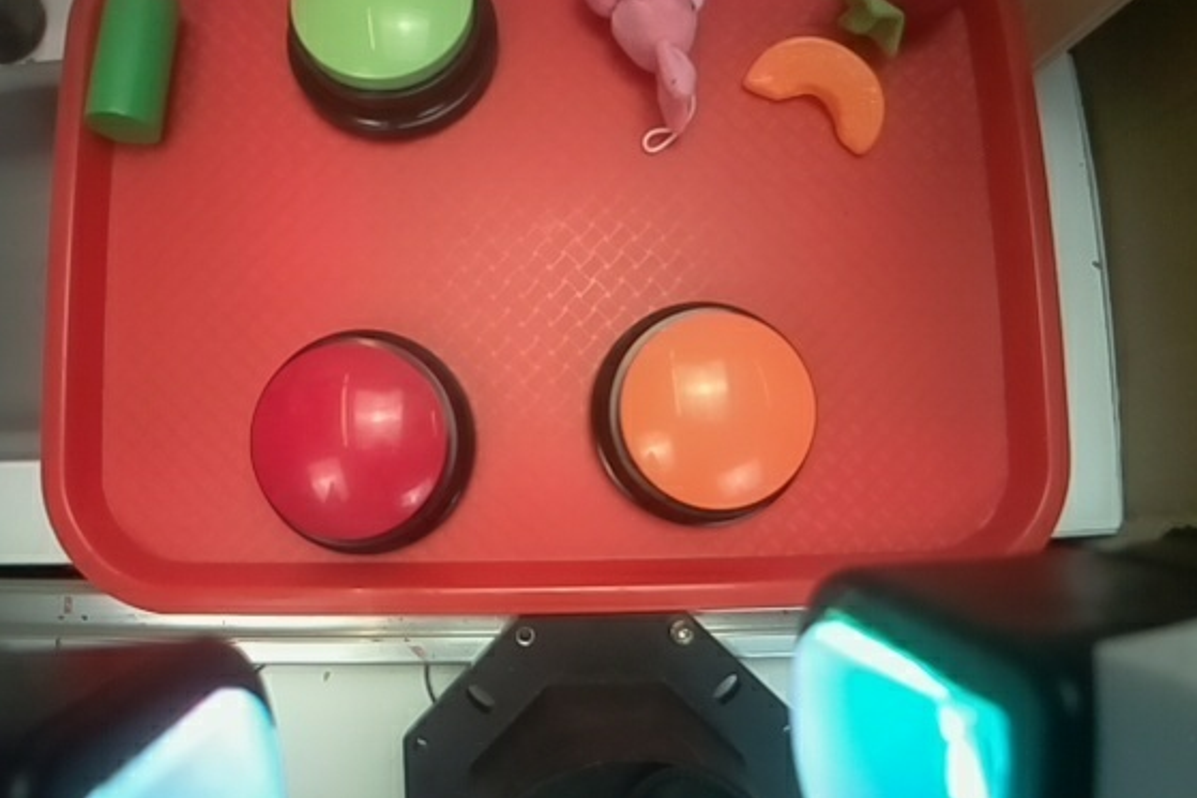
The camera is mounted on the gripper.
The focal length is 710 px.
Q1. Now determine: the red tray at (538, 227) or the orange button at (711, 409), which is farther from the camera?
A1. The red tray.

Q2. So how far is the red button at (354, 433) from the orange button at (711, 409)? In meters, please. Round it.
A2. That's roughly 0.12 m.

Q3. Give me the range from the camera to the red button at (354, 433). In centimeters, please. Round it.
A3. Roughly 24 cm.

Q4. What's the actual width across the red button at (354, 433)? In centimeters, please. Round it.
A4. Something like 7 cm.

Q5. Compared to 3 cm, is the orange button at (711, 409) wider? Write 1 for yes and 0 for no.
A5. 1

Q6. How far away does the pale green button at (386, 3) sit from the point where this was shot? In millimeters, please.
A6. Around 257 mm.

